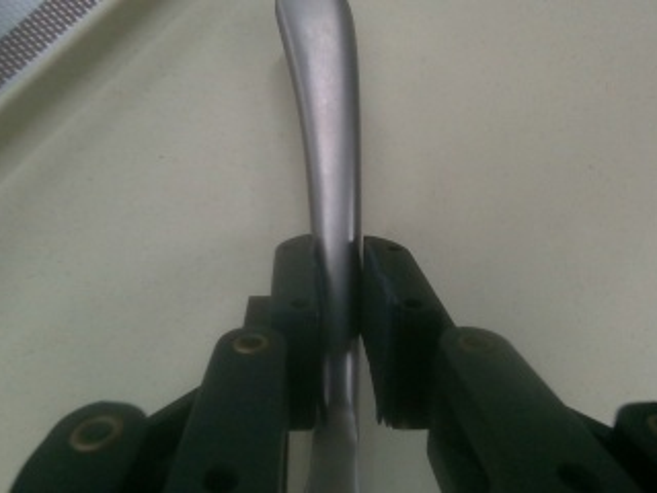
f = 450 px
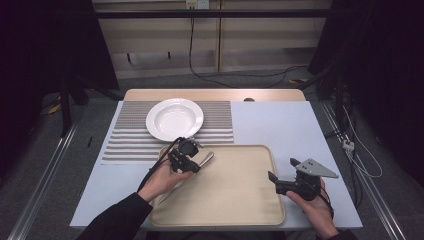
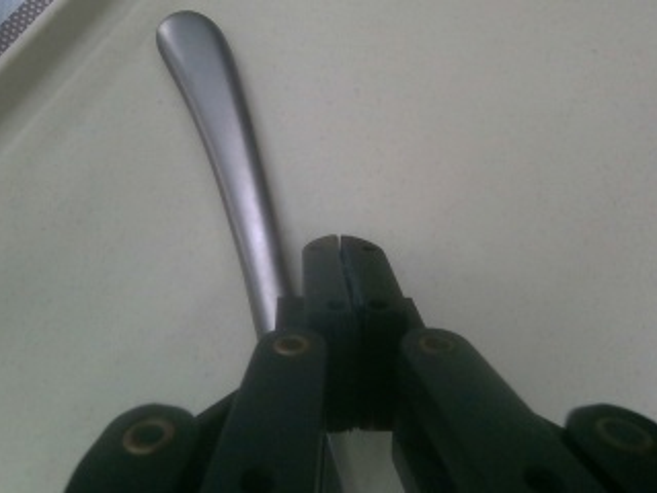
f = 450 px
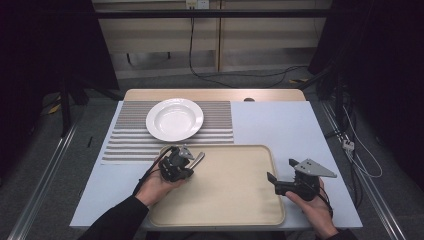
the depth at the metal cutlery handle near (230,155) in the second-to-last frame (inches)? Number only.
4.7
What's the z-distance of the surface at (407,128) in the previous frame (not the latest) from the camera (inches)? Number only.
5.0
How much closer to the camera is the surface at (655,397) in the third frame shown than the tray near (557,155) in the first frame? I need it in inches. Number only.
1.0
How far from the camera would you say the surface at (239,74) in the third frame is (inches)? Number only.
5.0
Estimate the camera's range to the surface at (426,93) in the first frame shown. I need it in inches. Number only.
5.4
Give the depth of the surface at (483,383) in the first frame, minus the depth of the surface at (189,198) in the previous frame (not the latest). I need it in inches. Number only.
-2.2
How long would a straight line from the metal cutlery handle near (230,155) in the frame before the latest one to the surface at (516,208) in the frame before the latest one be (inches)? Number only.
3.1
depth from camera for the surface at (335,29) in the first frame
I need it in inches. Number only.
3.7
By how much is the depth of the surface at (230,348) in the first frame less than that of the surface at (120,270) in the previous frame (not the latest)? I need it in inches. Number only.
1.8
